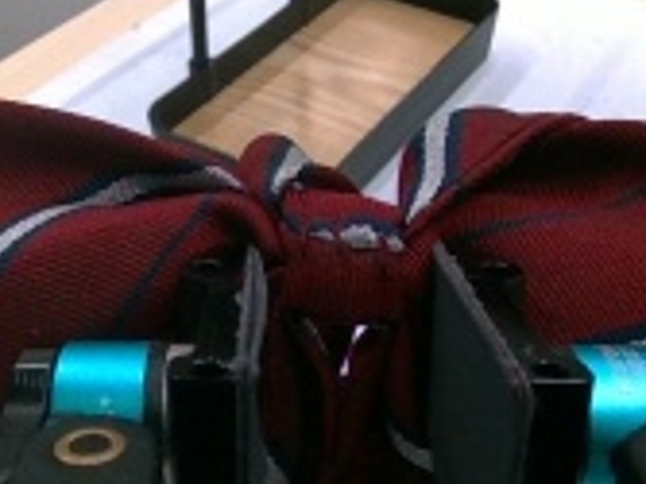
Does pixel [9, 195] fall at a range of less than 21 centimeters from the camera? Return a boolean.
true
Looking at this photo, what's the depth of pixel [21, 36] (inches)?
67.1 inches
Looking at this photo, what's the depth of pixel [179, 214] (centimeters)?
8.7 centimeters
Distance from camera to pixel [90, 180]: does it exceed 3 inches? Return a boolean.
true
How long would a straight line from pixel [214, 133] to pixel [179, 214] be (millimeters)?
324 millimeters
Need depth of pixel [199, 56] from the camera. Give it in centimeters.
40.8 centimeters
